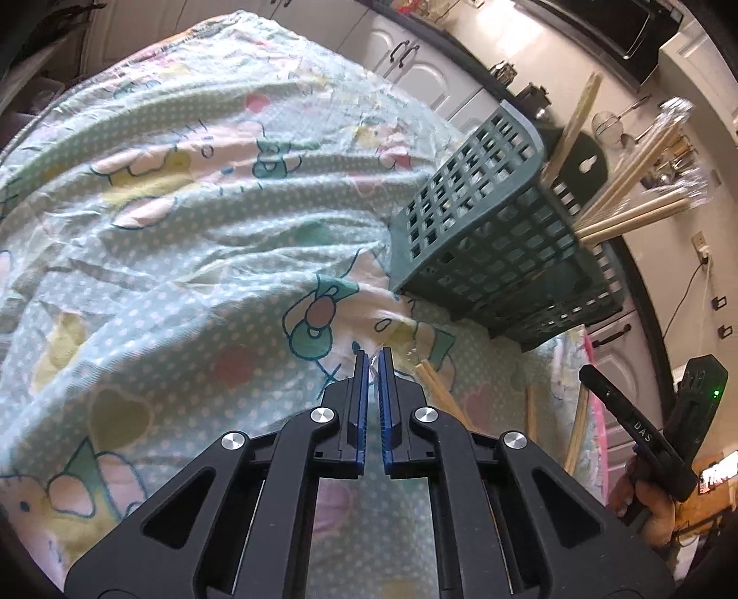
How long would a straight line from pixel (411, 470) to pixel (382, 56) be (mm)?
I get 1333mm.
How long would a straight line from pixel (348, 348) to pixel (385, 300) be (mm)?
I get 39mm.
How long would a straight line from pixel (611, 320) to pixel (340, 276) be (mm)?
I get 758mm.
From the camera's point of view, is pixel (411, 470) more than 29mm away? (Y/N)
Y
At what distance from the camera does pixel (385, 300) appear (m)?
Looks like 0.161m.
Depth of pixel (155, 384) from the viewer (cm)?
That's 7.7cm.
